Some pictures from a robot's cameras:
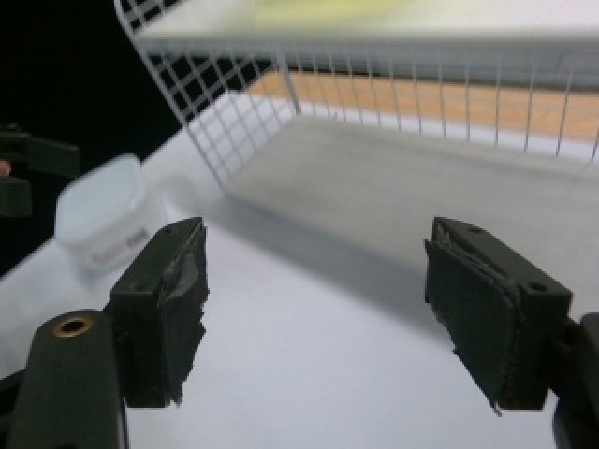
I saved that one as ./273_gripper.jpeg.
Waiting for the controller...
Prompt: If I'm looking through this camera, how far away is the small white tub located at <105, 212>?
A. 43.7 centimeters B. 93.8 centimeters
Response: A.

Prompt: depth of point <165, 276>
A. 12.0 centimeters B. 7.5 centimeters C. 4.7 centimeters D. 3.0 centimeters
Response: B.

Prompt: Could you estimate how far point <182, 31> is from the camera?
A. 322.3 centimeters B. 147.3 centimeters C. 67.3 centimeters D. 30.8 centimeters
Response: D.

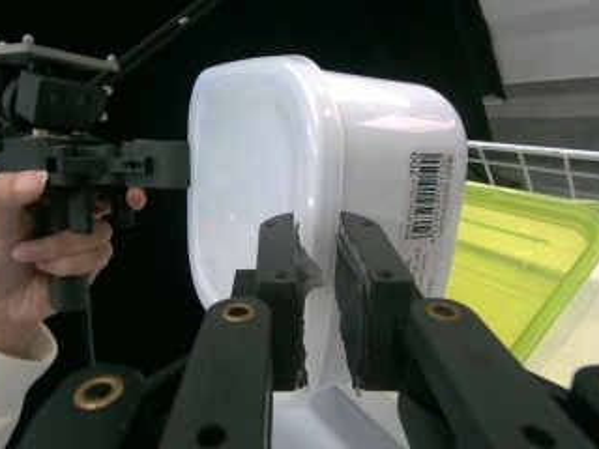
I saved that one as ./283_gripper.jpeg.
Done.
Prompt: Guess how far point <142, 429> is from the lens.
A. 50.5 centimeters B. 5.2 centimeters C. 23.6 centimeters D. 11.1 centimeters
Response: B.

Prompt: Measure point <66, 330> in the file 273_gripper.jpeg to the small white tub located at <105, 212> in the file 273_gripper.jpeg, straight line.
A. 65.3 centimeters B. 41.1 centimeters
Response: B.

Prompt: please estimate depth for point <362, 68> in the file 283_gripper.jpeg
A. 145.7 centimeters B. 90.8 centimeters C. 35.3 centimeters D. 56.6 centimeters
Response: A.

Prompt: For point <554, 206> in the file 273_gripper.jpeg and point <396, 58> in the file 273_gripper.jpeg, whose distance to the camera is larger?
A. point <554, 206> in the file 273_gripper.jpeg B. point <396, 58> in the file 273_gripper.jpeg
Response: A.

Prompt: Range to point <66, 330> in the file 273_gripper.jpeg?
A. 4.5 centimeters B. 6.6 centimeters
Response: B.

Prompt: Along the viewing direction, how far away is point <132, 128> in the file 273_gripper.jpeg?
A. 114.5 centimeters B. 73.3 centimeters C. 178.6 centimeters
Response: A.

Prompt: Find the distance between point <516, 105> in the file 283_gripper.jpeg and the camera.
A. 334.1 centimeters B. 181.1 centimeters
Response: B.

